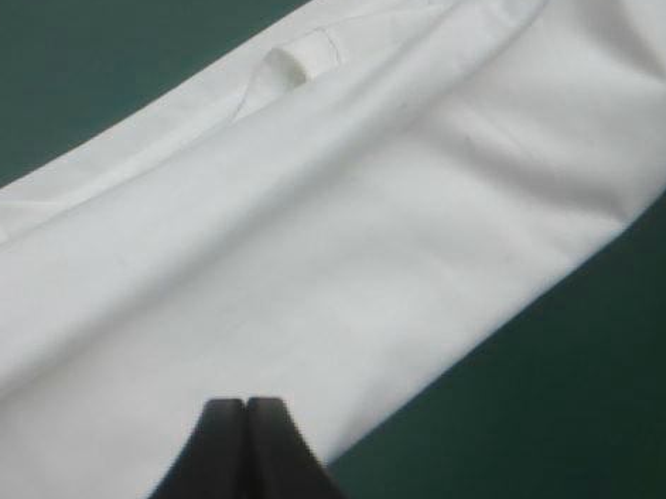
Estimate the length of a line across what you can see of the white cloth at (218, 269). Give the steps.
True size ≈ 15.4 cm
Opposite edges: (130, 119), (329, 457)
Size in the image = √((329 - 130)² + (457 - 119)²) = 392 px
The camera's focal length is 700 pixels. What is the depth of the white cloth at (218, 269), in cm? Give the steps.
Distance = focal length × true size / size in the image = 700 × 15.4 / 392 = 27.5 cm
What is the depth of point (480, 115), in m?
0.331
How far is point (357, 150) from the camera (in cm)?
30.6
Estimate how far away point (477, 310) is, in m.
0.308
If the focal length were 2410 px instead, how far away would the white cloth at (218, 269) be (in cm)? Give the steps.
Distance = focal length × true size / size in the image = 2410 × 15.4 / 392 = 94.7 cm
